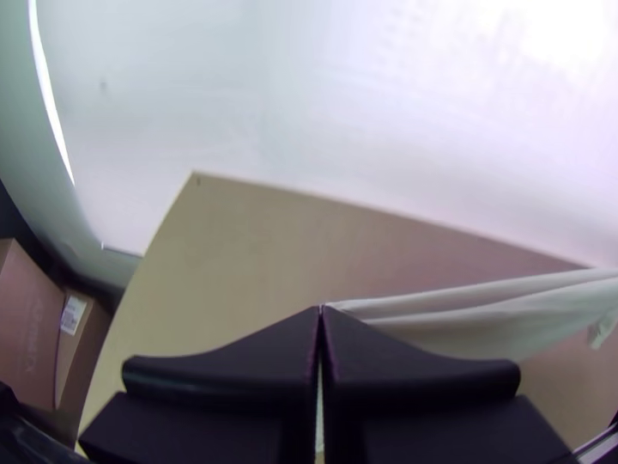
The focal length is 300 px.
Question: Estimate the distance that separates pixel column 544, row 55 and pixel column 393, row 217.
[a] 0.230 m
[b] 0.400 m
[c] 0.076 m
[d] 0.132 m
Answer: [b]

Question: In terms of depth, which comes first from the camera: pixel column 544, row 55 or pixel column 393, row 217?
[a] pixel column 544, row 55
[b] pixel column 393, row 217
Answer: [a]

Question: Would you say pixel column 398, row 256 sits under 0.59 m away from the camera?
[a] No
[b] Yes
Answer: [b]

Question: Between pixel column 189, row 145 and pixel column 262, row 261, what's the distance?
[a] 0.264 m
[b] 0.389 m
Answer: [a]

